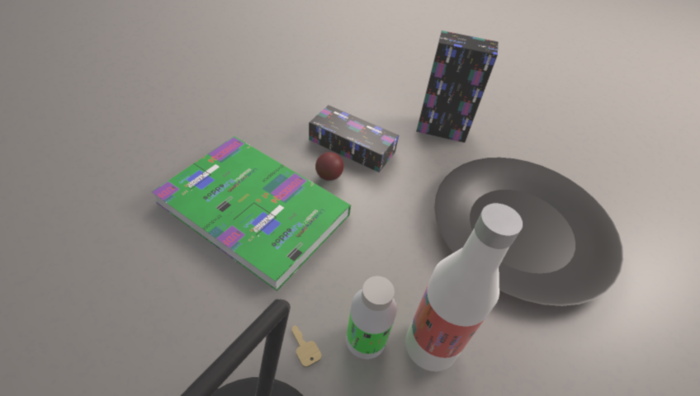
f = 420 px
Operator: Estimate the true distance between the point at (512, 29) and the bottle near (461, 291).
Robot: 88.8 cm
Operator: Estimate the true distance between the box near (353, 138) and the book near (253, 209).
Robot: 19.5 cm
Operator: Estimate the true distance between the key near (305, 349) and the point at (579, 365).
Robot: 31.2 cm
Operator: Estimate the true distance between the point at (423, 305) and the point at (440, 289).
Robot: 4.6 cm
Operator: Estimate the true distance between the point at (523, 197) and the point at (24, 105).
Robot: 82.4 cm
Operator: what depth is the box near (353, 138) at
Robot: 65.0 cm
